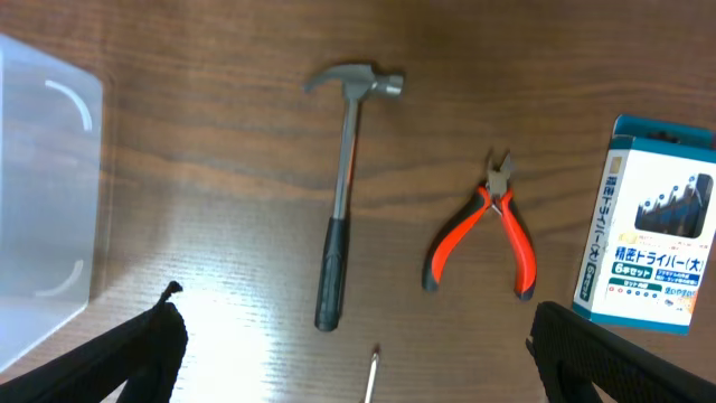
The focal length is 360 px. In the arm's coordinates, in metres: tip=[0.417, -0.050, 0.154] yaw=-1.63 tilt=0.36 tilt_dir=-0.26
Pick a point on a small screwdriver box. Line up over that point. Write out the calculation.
Small screwdriver box: pixel (652, 228)
Going straight down, the gripper lands at: (338, 234)
Gap right in the picture ≈ 0.215 m
Gap up in the picture ≈ 0.005 m
Picture right, in the arm's axes = (cos(yaw), sin(yaw)) = (cos(-1.63), sin(-1.63)) = (-0.059, -0.998)
Picture up, in the arm's axes = (-sin(yaw), cos(yaw)) = (0.998, -0.059)
Move = gap right · picture right + gap up · picture up = 0.215 · (-0.059, -0.998) + 0.005 · (0.998, -0.059) = (-0.008, -0.215) m
Goal = tip + move = (0.417, -0.050) + (-0.008, -0.215) = (0.409, -0.265) m
Length of the move = √((-0.008)² + (-0.215)²) = 0.215 m
Lined up before the move (within 0.02 m)? 0.215 ≥ 0.02, so no
